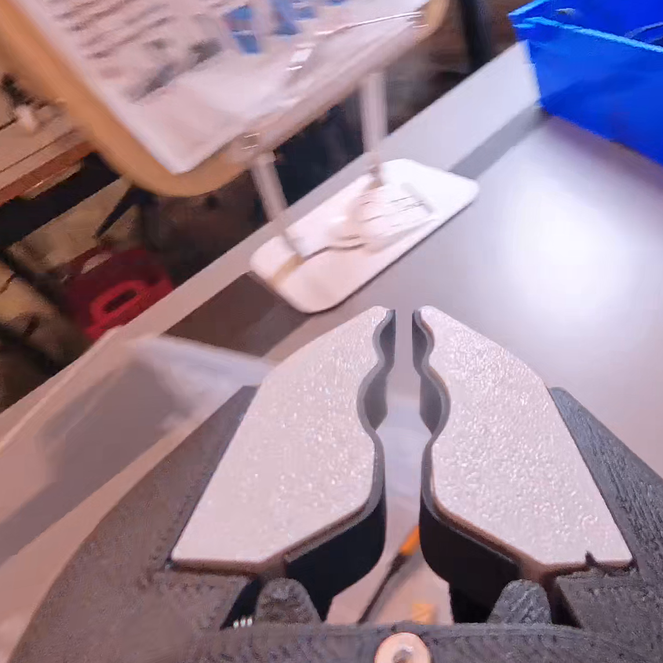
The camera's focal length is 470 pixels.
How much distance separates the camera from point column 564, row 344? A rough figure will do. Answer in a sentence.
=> Point column 564, row 344 sits 12 inches from the camera.
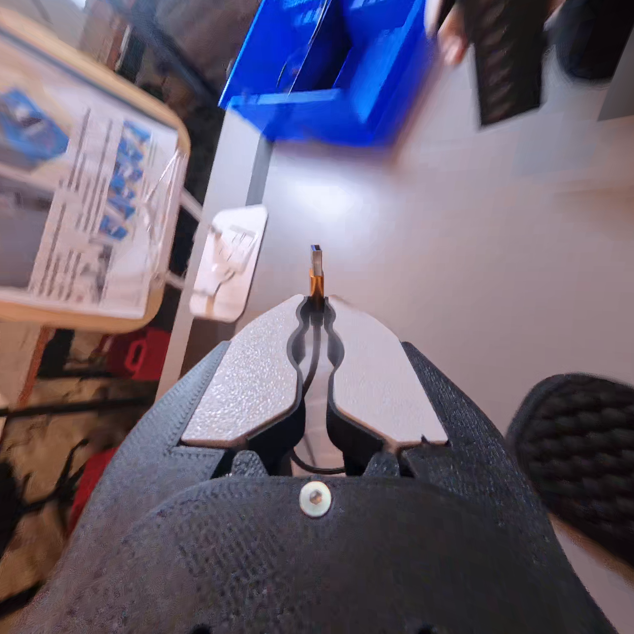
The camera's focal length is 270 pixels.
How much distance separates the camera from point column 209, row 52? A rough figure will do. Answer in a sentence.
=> Point column 209, row 52 sits 95 inches from the camera.
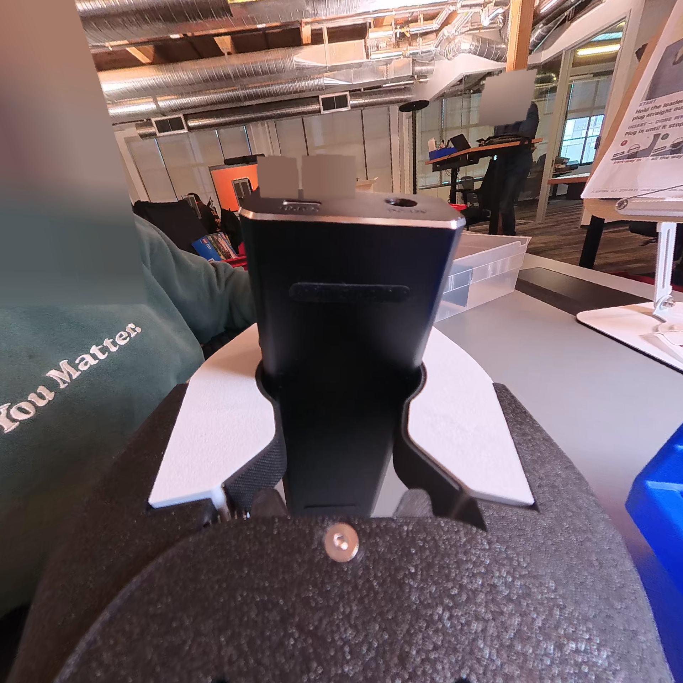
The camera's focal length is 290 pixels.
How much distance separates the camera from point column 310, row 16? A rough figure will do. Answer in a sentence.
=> Point column 310, row 16 sits 114 inches from the camera.
